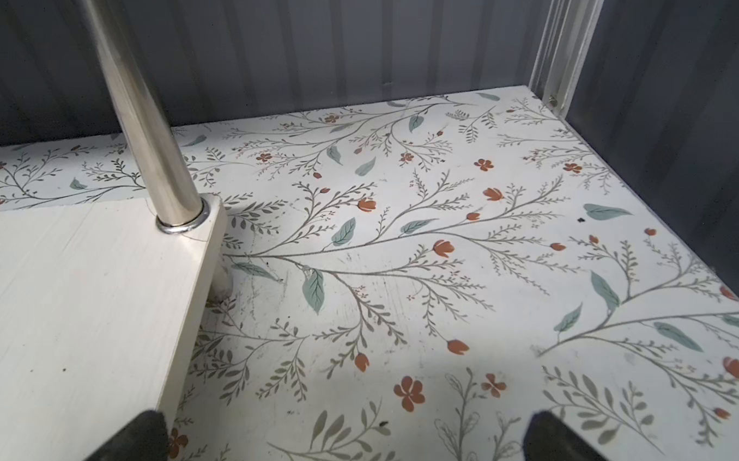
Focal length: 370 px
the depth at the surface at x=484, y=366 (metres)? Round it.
0.21 m
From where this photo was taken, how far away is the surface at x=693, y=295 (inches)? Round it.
9 in
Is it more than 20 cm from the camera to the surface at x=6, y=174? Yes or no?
yes
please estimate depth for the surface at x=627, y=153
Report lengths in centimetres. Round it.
38 cm
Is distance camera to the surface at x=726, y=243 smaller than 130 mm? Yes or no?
no
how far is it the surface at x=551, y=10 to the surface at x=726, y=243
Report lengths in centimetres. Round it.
28 cm
